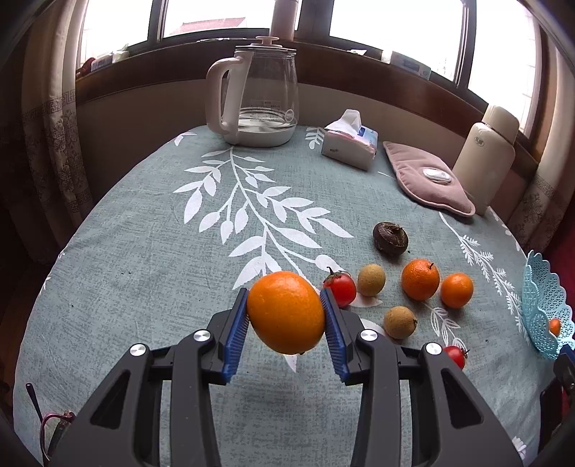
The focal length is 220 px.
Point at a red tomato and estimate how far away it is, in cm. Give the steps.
Pixel: (340, 286)
Opposite edges: (329, 272), (353, 301)
Apparent span = √((353 - 329)² + (301 - 272)²) = 38 px
Actual span ≈ 3.0 cm
Depth = focal length · actual span / apparent span = 220 · 3.0 / 38 = 17.4 cm
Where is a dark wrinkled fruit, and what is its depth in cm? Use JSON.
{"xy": [390, 238], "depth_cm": 21.1}
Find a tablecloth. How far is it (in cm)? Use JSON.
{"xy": [144, 259], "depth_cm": 16.9}
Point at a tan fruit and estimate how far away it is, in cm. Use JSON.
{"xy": [371, 279], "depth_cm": 17.2}
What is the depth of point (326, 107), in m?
0.500
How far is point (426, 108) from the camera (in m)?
0.452
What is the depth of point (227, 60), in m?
0.242
